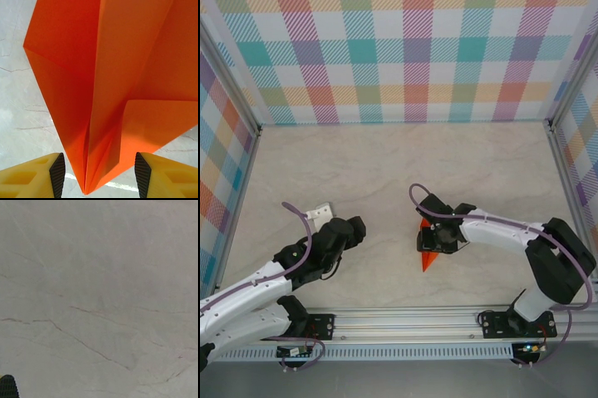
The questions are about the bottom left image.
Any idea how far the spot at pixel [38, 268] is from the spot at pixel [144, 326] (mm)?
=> 80 millimetres.
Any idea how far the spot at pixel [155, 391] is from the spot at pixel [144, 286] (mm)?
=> 71 millimetres.
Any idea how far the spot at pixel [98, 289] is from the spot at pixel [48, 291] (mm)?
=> 33 millimetres.
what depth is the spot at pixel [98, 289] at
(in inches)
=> 9 inches.
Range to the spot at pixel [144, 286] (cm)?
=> 25 centimetres.
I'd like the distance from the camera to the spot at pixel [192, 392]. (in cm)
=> 24 centimetres.
